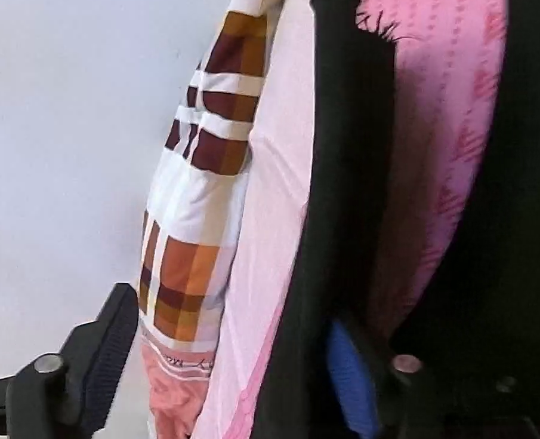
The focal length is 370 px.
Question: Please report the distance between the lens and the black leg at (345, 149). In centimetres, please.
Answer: 11.3 cm.

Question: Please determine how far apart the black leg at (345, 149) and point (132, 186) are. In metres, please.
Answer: 0.540 m.

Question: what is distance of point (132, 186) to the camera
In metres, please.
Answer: 0.588 m.

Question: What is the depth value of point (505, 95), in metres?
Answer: 0.113 m.

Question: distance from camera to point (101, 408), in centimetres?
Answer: 7.2 cm.

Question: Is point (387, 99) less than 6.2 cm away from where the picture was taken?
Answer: No.

